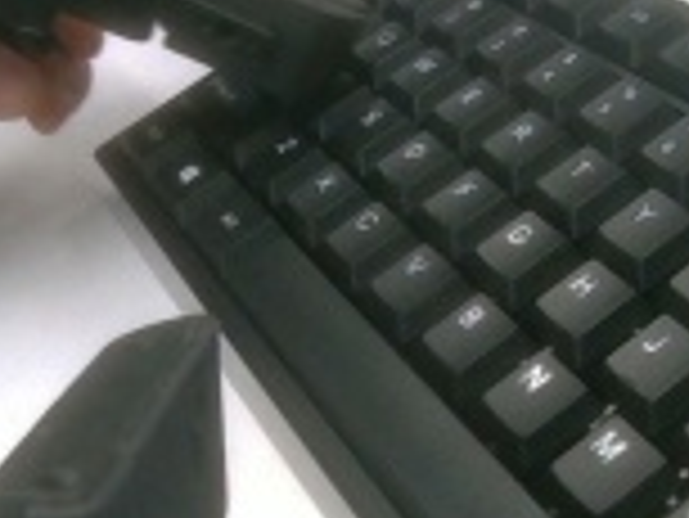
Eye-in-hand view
Q: How distant is point x=592, y=425 from point x=164, y=168? I need it in mm.
A: 131 mm
Q: What is the depth value of point x=592, y=425? I need it in mm.
A: 156 mm
Q: What depth does the camera see point x=155, y=493 at? I need it in mm.
A: 75 mm
